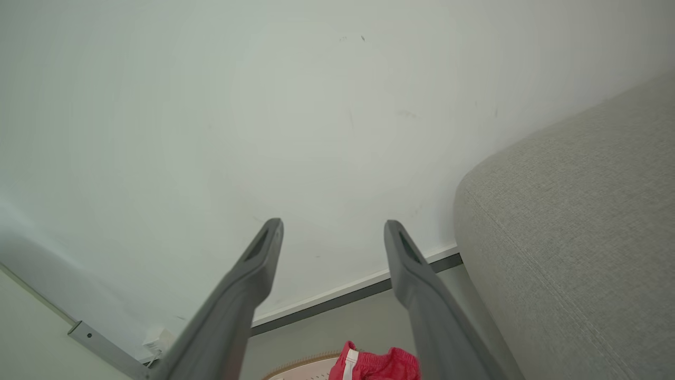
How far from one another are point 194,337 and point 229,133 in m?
0.57

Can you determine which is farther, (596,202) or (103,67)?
(103,67)

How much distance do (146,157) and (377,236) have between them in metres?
0.59

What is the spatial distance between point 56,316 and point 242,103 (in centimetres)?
78.3

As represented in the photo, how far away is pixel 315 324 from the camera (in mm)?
796

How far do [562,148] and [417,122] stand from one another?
264mm

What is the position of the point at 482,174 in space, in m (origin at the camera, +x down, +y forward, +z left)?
(-0.057, 0.400, -0.235)

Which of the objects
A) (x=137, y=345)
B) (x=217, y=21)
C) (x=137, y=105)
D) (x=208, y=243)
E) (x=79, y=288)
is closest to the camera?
(x=217, y=21)

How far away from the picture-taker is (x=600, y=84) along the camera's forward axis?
18.48 inches

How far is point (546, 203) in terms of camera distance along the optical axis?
0.924ft

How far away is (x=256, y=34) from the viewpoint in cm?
46.3

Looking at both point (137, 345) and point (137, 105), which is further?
point (137, 345)

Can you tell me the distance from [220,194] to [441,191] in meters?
0.53

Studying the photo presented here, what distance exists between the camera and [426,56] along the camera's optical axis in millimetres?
468

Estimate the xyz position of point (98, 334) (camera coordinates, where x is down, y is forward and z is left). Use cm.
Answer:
(36.3, 72.0, 69.1)

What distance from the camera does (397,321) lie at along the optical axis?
664 mm

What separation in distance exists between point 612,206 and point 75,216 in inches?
42.33

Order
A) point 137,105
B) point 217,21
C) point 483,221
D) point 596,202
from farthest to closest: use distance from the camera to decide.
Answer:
point 137,105 > point 217,21 > point 483,221 > point 596,202

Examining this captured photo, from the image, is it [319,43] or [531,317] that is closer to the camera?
[531,317]

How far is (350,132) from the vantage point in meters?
0.54

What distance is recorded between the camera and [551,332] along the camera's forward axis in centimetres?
22.4

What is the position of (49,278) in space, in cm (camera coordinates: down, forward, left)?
(22.8, 81.0, 95.4)

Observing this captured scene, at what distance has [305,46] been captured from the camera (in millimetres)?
470
